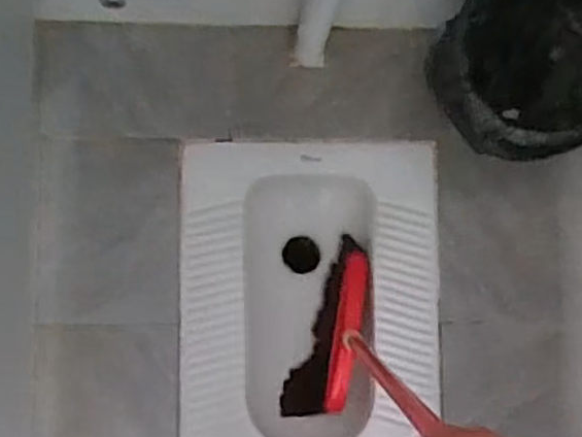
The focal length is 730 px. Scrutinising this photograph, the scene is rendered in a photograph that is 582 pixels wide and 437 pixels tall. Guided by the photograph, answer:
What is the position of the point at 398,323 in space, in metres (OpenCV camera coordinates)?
(0.183, 0.179, 1.234)

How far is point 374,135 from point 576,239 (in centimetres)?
41.9

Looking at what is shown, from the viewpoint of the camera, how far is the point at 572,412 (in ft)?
4.218

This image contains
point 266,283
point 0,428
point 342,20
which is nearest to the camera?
point 0,428

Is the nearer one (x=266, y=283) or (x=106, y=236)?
(x=106, y=236)

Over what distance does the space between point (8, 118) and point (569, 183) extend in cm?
94.1

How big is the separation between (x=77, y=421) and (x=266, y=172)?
0.523m

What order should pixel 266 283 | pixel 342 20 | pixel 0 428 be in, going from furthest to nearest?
pixel 266 283 > pixel 342 20 > pixel 0 428

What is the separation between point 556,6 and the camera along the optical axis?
3.725ft

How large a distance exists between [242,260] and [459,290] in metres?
0.388

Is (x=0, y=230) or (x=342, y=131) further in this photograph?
(x=342, y=131)

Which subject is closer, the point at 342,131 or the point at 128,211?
the point at 128,211

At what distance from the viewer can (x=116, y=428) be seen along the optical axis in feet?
3.929

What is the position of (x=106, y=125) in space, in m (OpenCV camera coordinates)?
(-0.318, -0.160, 1.268)

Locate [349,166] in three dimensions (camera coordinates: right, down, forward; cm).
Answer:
(10.2, -9.0, 127.8)

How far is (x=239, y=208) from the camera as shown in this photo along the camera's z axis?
126.3cm

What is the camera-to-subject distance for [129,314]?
122.4cm

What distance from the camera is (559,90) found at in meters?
1.211

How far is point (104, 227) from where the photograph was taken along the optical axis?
121.7 cm

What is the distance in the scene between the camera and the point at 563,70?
119.3 centimetres

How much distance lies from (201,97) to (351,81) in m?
0.284

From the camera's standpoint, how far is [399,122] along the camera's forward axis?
142.0 centimetres

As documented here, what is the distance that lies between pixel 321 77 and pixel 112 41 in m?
0.380
